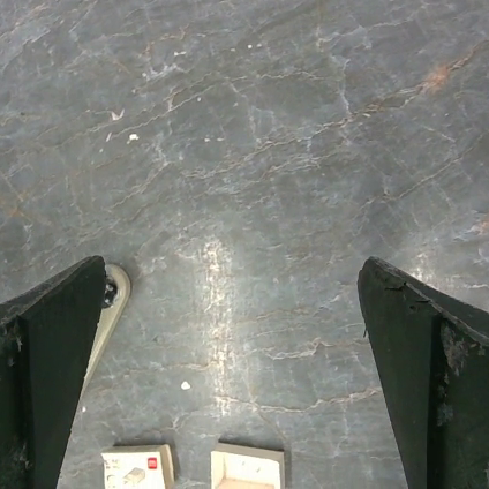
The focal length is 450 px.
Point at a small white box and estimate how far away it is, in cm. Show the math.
Pixel: (130, 466)
Edges: (104, 467), (172, 467)
Apparent span = 172 - 104 = 68 px
Actual span ≈ 5.5 cm
Distance = focal length · actual span / apparent span = 450 · 5.5 / 68 = 36.4 cm
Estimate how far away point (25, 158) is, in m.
0.402
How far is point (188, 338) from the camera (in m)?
0.356
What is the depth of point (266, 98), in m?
0.339
